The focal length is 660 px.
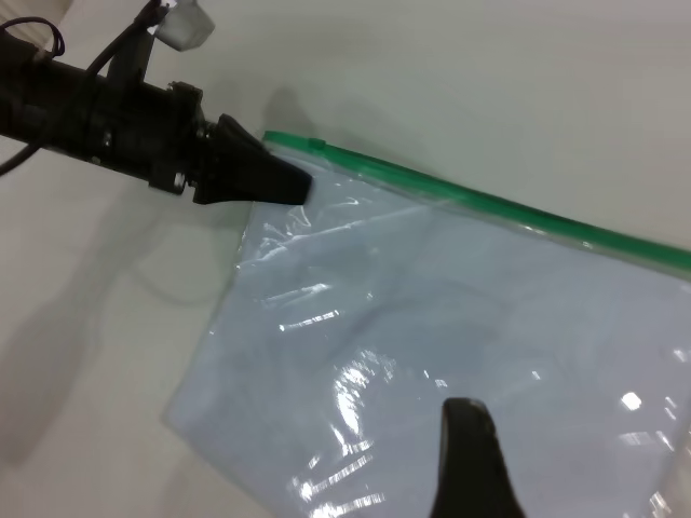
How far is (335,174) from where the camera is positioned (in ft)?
1.486

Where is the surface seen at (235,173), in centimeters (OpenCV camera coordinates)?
(-6.4, -5.6, 40.4)

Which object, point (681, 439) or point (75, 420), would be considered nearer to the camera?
point (681, 439)

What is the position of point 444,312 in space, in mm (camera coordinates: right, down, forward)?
(61, 28, 383)

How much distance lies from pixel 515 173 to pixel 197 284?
0.832 feet

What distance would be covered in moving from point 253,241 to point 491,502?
400 mm

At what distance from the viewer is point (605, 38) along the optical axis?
0.407 meters

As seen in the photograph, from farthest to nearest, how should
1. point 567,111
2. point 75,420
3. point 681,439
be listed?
1. point 75,420
2. point 567,111
3. point 681,439

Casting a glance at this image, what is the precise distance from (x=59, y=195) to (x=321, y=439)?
15.86 inches

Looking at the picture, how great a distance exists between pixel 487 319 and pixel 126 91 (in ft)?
0.775

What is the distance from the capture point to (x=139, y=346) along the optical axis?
1.702ft

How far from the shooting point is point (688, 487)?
296 millimetres

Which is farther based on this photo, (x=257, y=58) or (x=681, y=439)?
(x=257, y=58)

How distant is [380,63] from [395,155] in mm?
89

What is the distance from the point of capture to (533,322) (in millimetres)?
356

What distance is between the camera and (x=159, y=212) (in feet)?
1.842

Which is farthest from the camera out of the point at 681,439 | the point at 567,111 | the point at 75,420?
the point at 75,420

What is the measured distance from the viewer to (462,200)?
402 millimetres

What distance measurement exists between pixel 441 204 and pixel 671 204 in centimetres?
12.6

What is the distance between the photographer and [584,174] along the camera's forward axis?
0.377 m

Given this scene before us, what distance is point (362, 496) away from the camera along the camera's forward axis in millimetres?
368

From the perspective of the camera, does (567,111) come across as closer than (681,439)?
No

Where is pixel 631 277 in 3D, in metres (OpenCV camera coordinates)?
(0.150, 0.007, 0.340)
